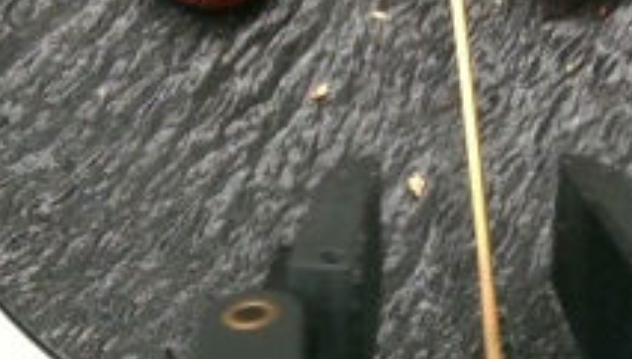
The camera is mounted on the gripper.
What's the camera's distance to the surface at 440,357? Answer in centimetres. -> Approx. 11.5 cm
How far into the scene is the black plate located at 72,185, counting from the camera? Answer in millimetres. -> Approx. 132 mm
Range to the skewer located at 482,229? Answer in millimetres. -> Approx. 123 mm
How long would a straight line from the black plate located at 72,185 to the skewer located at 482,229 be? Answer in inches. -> Approx. 3.2 in
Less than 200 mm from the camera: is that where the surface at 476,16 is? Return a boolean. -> True
